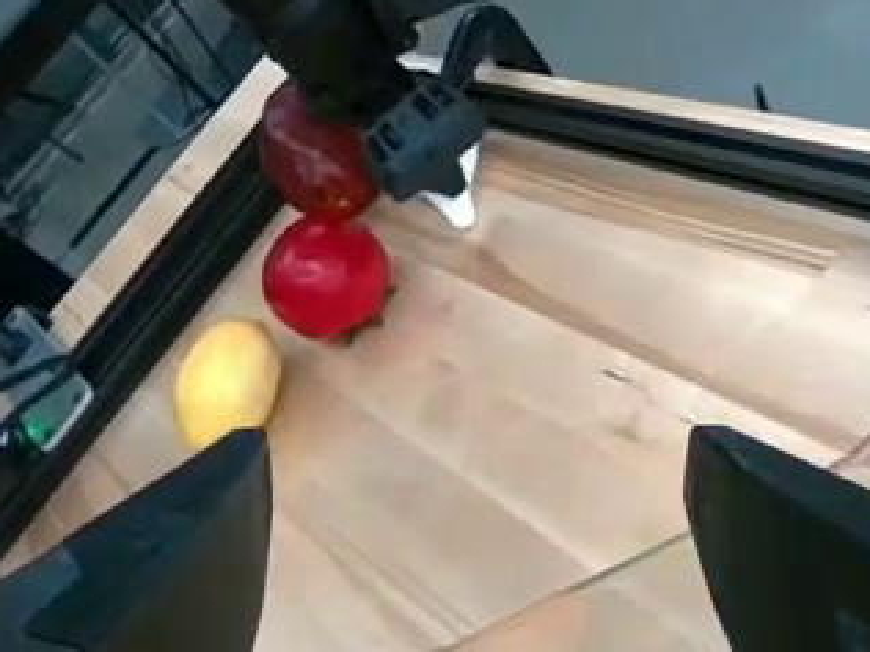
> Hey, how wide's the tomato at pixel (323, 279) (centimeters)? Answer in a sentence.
That'd be about 7.2 centimetres.
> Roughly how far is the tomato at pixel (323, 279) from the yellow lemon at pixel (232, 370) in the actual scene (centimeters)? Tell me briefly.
Somewhere around 7.1 centimetres.
